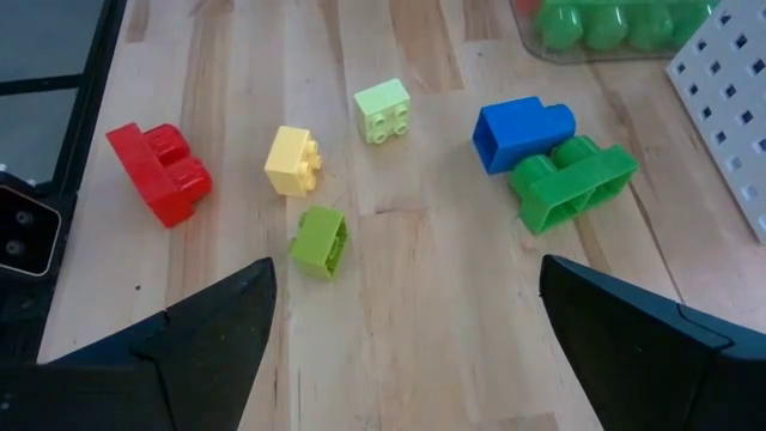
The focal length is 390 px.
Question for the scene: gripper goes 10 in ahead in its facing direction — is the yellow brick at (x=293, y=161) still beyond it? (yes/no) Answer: No.
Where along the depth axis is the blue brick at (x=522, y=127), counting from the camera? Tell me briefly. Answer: Looks like 9.3 in.
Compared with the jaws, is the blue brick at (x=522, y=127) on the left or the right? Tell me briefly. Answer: Right!
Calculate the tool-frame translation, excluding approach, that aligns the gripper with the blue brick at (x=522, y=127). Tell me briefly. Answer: Move 2.9 in right and 0.8 in up.
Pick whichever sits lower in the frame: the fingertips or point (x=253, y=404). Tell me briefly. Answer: In the frame, point (x=253, y=404) appears lower than the fingertips.
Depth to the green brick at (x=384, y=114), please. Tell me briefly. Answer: About 9.8 in from the camera.
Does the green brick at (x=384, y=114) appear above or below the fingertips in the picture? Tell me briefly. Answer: In the picture, the green brick at (x=384, y=114) is above the fingertips.
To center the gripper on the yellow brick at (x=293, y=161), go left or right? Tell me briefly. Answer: Left, as far as I can tell.
